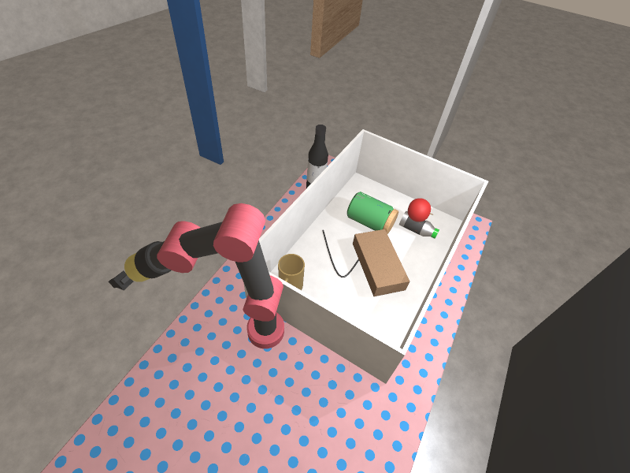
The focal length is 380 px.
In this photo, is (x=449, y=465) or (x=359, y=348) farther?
(x=449, y=465)

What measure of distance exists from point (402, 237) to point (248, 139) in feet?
4.953

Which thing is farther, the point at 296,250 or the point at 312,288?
the point at 296,250

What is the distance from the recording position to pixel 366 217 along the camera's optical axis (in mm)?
1095

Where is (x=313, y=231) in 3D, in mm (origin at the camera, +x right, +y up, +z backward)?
(-6, 15, -1125)

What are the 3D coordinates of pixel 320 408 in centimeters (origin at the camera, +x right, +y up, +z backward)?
(1.1, -37.1, -81.9)

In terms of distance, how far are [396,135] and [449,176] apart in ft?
4.781

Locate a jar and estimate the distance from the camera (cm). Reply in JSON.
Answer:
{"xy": [372, 212], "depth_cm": 108.6}

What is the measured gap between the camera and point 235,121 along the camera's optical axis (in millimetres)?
2453

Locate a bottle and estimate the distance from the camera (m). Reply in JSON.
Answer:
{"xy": [317, 155], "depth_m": 1.115}

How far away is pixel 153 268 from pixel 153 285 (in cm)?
102.1

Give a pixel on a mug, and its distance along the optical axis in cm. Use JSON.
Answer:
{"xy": [291, 267], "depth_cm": 99.4}

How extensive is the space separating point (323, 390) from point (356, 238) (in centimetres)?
41.0

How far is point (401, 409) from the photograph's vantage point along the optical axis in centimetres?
82.9

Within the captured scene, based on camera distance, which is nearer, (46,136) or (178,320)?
(178,320)

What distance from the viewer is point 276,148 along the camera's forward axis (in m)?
2.312

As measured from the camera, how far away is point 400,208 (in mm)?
1210

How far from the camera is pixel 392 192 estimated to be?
125.3 cm

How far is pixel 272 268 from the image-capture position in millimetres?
1028

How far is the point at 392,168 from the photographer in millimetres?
1208
